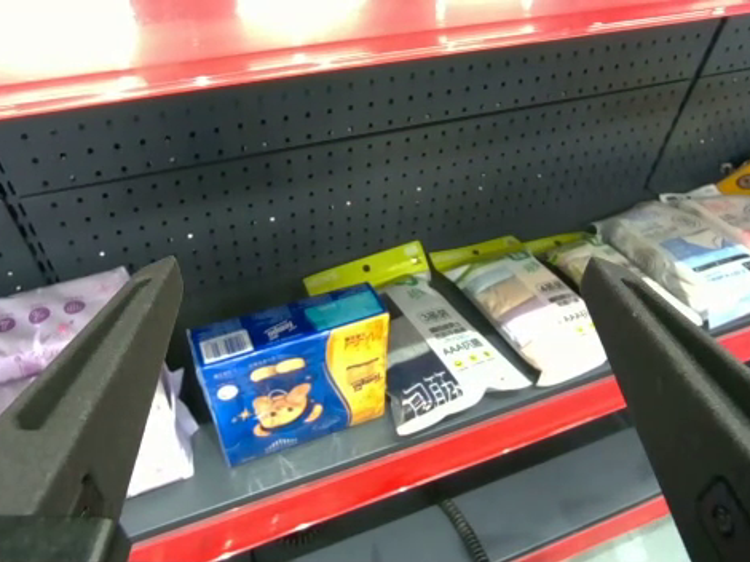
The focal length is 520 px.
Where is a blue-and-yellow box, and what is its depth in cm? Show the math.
Position in the image: (288, 383)
Opposite edges: (205, 400), (386, 340)
Size in pixels = √((386 - 205)² + (400 - 340)²) = 191 px
True size ≈ 15.9 cm
Depth = focal length · true size / size in pixels = 520 · 15.9 / 191 = 43.3 cm
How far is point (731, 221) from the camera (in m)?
0.718
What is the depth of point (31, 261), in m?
0.536
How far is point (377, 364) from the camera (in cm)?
47.0
